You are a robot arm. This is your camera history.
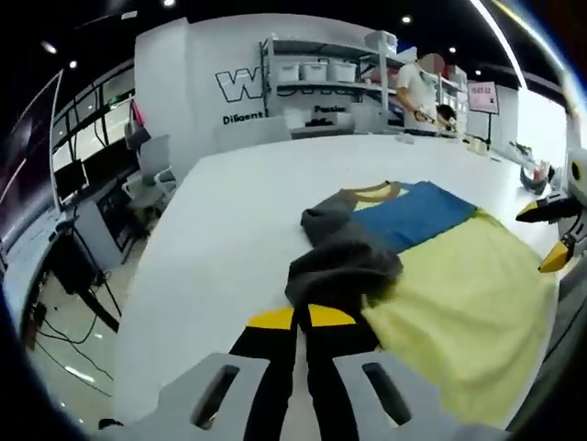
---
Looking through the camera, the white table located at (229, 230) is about 296mm away.
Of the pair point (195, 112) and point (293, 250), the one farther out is point (195, 112).
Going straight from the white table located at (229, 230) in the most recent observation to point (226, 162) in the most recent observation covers 508mm.
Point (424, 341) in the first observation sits 110mm from the camera.
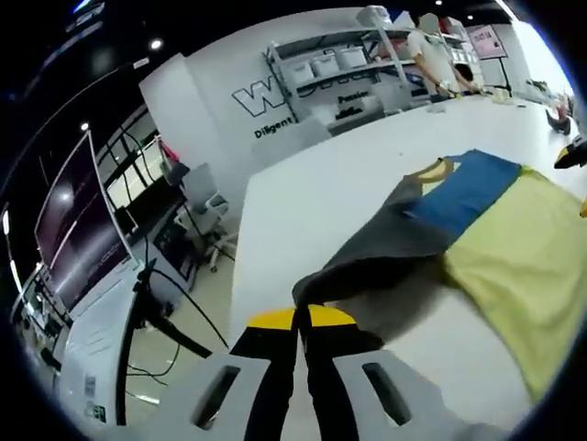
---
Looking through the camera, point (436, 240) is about 192mm away.
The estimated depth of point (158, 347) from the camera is 1168mm.
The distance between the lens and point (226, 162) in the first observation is 707mm.
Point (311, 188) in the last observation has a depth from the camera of 512mm.
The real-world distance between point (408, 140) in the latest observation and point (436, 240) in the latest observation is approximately 487mm.
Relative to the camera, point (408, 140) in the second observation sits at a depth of 530mm.
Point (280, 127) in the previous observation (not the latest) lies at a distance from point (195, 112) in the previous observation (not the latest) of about 1683mm.
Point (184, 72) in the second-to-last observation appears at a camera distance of 1576mm.
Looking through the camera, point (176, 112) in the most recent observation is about 1853mm away.
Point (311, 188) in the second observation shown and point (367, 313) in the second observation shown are 381mm apart.
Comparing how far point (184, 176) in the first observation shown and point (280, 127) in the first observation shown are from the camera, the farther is point (184, 176) in the first observation shown.
